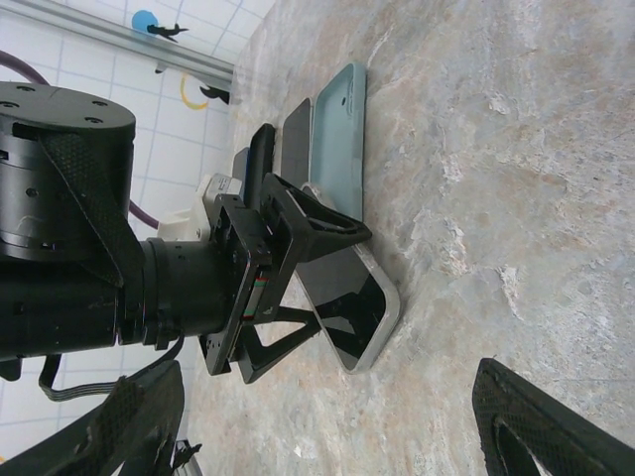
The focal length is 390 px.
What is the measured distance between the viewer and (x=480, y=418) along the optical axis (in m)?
0.090

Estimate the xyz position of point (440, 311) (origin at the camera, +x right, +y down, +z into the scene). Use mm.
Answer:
(65, 40, 213)

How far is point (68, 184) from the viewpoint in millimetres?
138

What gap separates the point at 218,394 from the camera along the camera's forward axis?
549 millimetres

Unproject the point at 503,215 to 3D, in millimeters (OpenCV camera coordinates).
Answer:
(88, -11, 186)

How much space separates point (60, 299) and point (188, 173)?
2.073ft

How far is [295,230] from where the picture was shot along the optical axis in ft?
0.660

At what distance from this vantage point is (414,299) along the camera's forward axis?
232 mm

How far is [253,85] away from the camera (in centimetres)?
60.2

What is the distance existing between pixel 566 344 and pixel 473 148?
10.7 centimetres

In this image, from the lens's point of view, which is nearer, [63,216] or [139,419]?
[139,419]

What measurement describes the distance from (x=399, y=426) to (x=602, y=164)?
6.83 inches

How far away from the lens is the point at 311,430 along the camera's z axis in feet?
1.035

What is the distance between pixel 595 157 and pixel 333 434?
24.5cm

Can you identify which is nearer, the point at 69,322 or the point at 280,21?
the point at 69,322

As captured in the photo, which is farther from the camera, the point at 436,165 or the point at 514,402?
the point at 436,165

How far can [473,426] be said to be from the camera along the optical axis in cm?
18.5

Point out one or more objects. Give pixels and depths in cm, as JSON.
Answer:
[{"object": "phone", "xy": [362, 302], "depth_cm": 25.7}, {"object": "teal case", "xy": [339, 130], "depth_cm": 33.6}]
